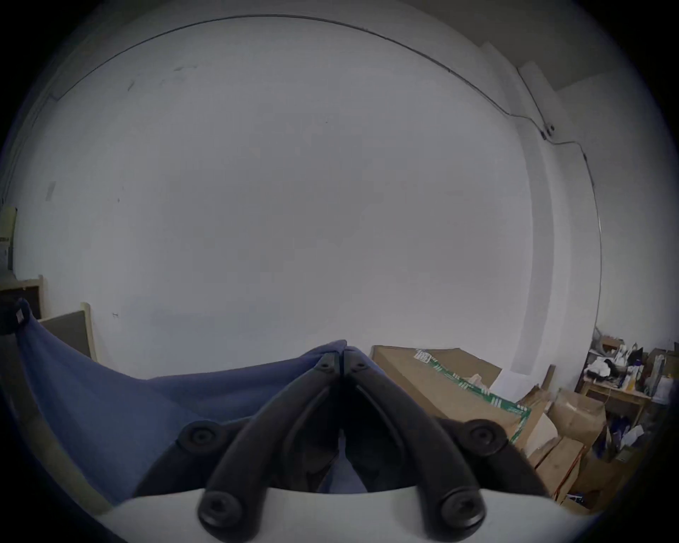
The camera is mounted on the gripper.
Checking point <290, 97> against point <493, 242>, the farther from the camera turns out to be point <493, 242>.
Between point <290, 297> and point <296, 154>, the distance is fifty-eight centimetres.
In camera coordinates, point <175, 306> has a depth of sixty-four centimetres.
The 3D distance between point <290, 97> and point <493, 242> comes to one hundred thirty-seven centimetres.
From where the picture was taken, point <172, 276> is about sixty-three centimetres away.
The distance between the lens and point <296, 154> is seventy-two centimetres.
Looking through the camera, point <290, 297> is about seventy-five centimetres away.
